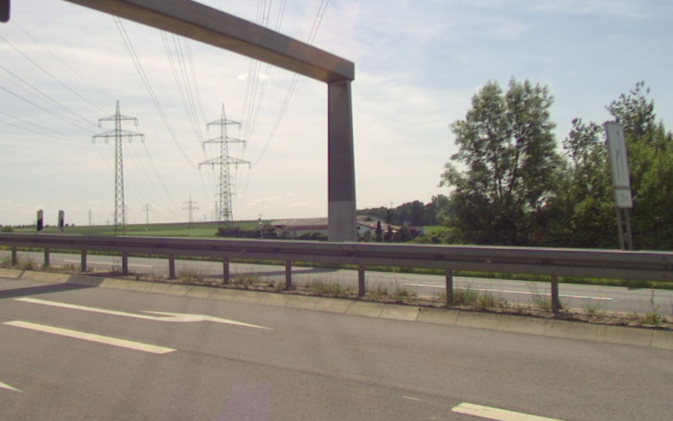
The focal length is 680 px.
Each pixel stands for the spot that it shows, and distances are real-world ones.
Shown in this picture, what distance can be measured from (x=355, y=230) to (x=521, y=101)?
2023 cm

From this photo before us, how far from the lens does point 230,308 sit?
9.66 metres

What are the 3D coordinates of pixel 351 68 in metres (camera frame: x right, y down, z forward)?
(0.40, -4.45, 22.51)

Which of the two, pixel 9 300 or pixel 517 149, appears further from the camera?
pixel 517 149

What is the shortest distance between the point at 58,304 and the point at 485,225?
102ft

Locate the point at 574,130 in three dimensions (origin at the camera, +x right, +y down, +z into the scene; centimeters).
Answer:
(1400, -470, 4464)

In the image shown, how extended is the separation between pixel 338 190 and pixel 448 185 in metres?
19.5

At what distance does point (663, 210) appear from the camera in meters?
34.6

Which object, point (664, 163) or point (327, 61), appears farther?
point (664, 163)

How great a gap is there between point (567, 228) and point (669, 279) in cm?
2847

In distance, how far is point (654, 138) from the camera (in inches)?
1643

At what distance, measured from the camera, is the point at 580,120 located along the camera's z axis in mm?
43418

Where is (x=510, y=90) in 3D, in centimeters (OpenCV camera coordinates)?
(927, -640, 3982)

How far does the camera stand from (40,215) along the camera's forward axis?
46.7ft

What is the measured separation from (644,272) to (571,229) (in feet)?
93.2

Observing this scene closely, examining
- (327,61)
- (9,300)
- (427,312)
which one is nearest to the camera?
(427,312)

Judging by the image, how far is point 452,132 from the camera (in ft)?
131

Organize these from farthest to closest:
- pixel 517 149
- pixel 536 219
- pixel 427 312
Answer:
pixel 517 149 → pixel 536 219 → pixel 427 312

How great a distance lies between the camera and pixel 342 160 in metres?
22.9

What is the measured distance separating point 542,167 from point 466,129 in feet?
14.8

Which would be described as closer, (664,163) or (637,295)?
(637,295)

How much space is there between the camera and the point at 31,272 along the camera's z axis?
1366cm

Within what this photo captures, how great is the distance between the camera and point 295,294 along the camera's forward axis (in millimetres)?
10304
